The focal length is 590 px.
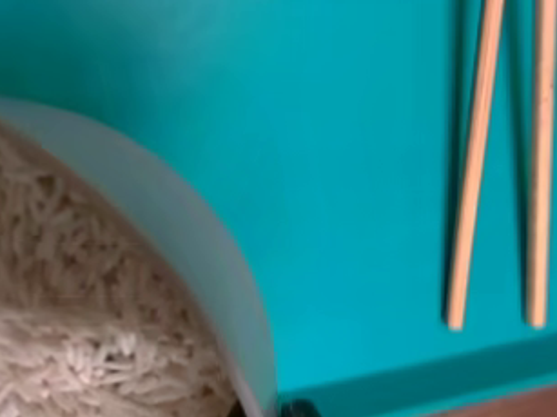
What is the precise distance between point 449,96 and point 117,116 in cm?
11.9

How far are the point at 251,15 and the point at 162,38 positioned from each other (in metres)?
0.030

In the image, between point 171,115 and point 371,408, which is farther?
point 371,408

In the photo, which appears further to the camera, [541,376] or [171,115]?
[541,376]

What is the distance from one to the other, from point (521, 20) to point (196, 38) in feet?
0.396

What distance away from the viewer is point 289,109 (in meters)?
0.202

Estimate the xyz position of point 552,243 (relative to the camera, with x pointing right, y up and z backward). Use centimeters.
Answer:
(11.5, -1.5, -24.7)

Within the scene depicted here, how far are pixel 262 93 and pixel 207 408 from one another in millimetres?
116

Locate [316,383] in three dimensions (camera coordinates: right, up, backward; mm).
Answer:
(15, -68, -229)

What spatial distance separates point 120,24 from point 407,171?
4.41 inches

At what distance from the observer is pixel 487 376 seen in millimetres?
240

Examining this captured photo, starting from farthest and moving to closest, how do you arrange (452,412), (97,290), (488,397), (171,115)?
(452,412) → (488,397) → (171,115) → (97,290)

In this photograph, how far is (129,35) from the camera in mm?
182

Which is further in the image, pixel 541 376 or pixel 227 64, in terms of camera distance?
pixel 541 376

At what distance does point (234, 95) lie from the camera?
19.5 cm

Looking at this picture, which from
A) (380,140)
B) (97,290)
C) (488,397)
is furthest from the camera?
(488,397)

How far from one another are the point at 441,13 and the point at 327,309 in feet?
0.377

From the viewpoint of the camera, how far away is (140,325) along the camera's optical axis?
0.111 m

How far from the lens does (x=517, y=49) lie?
0.220 m

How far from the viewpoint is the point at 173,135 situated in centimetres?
19.2

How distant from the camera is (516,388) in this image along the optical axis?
239 millimetres

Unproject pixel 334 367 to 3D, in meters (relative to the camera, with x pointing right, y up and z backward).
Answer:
(0.022, -0.062, -0.230)

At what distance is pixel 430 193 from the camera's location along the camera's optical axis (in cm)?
22.4
